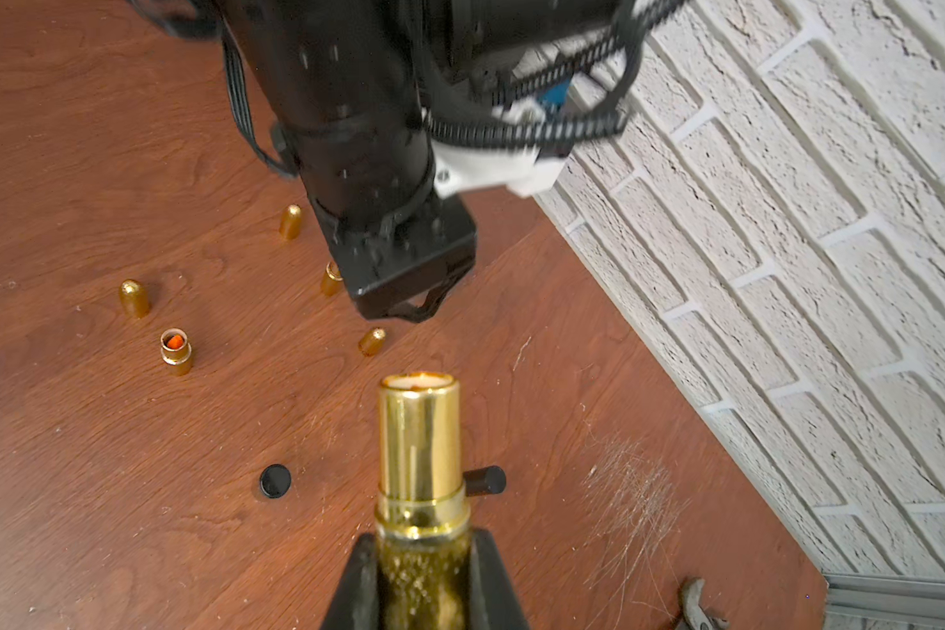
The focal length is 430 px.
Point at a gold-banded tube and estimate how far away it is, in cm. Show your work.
Position in the image: (423, 504)
Edges: (378, 542), (470, 537)
Apparent size = √((470 - 378)² + (542 - 537)²) = 92 px
Real size ≈ 1.6 cm
Distance = focal length × real size / apparent size = 430 × 1.6 / 92 = 7.5 cm
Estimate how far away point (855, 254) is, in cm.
42.7
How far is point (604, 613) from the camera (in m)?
0.427
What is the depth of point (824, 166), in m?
0.413
